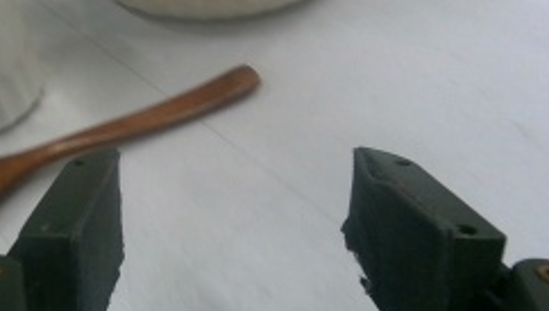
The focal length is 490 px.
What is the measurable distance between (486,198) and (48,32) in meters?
0.221

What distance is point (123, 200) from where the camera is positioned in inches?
7.26

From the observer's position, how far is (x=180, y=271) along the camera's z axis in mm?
168

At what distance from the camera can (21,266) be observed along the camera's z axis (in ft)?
0.213

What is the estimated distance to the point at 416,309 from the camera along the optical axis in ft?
0.268

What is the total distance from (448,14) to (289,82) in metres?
0.095

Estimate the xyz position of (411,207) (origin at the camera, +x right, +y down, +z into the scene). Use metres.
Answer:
(0.021, 0.008, 0.082)

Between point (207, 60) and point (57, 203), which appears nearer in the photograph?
point (57, 203)

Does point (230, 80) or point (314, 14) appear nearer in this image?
point (230, 80)

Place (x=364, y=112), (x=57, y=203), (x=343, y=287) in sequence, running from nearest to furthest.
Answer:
1. (x=57, y=203)
2. (x=343, y=287)
3. (x=364, y=112)

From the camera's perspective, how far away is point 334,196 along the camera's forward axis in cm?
19.1

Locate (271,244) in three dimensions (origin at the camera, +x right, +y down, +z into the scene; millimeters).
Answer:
(-2, 31, 177)

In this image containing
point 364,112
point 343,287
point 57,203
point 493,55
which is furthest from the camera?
point 493,55

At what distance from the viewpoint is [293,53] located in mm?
243

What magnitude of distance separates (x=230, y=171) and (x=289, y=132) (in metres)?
0.032

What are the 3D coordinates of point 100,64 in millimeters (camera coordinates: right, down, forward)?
(-86, -45, 235)

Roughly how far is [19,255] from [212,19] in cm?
21.2

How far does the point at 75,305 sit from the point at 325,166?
14.0 centimetres

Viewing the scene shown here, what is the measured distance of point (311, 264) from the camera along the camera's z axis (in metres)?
0.173

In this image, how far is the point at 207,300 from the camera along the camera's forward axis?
0.162 meters

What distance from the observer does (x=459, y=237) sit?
0.240ft

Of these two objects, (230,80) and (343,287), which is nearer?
(343,287)

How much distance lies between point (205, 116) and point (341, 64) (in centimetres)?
7.0
